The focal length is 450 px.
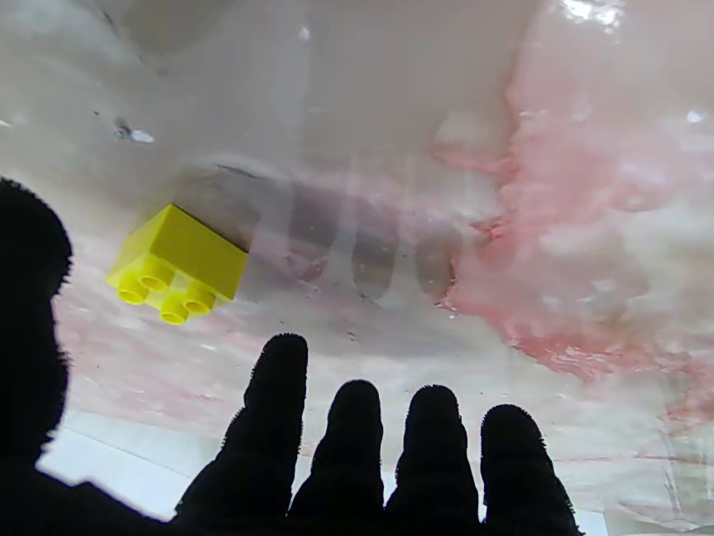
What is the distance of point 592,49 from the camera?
9.3 centimetres

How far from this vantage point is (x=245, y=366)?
0.247m

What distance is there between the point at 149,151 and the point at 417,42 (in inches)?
3.05

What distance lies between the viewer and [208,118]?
11.2cm

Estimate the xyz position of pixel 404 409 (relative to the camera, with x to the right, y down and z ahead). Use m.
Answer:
(0.028, 0.086, 0.280)

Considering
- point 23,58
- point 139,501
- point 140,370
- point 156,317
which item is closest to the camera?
point 23,58

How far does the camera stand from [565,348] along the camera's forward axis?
0.194 metres

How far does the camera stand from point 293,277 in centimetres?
16.8

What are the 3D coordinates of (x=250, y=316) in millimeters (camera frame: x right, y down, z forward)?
(-48, 22, 199)

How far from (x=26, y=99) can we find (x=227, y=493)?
0.112 m

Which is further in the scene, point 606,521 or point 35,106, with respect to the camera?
point 606,521

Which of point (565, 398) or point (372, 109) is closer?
point (372, 109)

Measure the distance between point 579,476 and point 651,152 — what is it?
12.46 inches

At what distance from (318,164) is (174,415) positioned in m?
0.306

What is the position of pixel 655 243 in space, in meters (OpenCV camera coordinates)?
(0.084, -0.007, 0.138)

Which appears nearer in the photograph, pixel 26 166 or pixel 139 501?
pixel 26 166

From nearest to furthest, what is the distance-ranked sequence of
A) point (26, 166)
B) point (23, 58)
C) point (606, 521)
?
point (23, 58), point (26, 166), point (606, 521)

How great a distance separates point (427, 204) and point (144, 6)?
0.280 ft

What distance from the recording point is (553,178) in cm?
12.2

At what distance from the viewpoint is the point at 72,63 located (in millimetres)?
102

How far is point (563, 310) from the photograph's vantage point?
0.171 m

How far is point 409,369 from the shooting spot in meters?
0.227
